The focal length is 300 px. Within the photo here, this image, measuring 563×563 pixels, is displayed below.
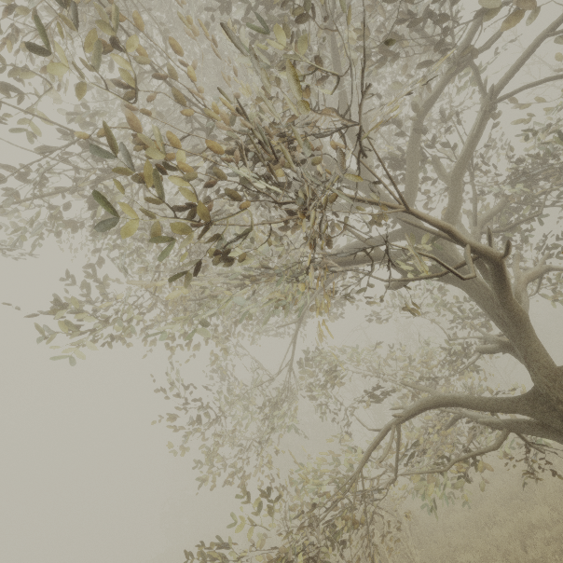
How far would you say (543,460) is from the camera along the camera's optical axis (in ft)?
41.4

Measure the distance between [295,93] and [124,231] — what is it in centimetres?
151

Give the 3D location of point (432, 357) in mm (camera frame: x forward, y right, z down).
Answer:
(8068, 4015, 2005)

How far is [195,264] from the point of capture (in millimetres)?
2548

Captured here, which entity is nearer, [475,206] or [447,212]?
[447,212]

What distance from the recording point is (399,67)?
8586 millimetres

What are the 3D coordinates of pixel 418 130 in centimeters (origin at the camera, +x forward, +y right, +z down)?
(552, 256, -284)

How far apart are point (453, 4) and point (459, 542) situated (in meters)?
13.2

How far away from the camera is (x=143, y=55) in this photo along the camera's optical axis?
8.33 feet

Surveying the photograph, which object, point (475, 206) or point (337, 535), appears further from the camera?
point (475, 206)

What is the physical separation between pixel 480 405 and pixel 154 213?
17.8 feet

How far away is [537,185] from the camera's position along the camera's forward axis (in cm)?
706

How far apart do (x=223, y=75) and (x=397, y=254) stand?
4538 mm

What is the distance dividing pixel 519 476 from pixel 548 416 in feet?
36.7

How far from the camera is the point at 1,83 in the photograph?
313 centimetres

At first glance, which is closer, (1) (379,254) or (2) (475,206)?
(1) (379,254)

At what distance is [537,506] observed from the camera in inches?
330

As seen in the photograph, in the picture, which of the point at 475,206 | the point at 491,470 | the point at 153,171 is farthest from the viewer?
the point at 475,206

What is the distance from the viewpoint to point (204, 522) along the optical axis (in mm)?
34889

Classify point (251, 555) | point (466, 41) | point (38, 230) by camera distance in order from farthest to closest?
1. point (251, 555)
2. point (466, 41)
3. point (38, 230)

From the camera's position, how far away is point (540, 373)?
4314mm
